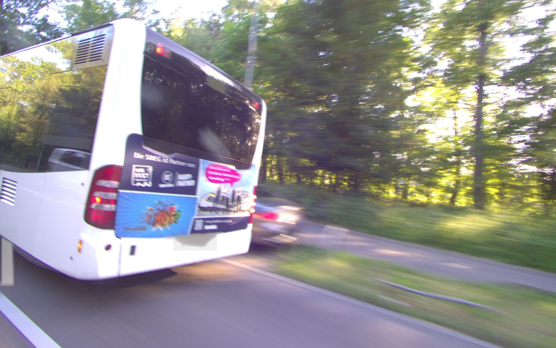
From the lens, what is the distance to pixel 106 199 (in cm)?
244

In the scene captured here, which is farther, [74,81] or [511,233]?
[511,233]

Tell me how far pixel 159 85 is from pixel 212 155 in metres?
0.80

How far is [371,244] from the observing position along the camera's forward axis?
7695 mm

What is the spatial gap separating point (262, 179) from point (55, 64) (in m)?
2.76

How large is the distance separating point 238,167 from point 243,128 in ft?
1.43

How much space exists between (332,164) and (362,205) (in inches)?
67.7

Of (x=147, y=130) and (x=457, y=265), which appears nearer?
(x=147, y=130)

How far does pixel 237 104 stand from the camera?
323 centimetres

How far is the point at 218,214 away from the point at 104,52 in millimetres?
1878

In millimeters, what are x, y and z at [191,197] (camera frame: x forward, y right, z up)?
(2700, -825, -142)

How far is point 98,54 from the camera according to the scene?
8.97 ft

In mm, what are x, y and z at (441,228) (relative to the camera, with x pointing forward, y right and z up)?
(8569, 4869, -1341)

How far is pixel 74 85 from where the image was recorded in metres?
2.96

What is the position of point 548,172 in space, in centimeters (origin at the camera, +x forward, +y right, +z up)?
(1439, 1357, 43)

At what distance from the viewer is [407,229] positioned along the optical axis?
348 inches

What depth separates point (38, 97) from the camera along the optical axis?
3.52m

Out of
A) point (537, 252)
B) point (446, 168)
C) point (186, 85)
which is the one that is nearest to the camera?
point (186, 85)

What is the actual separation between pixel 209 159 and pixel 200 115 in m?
0.46

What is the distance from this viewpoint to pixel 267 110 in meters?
3.67

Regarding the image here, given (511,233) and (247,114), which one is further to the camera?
(511,233)

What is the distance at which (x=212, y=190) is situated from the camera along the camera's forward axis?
9.64ft

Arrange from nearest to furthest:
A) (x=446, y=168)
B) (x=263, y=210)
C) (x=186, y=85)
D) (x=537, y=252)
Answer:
(x=186, y=85) < (x=263, y=210) < (x=537, y=252) < (x=446, y=168)
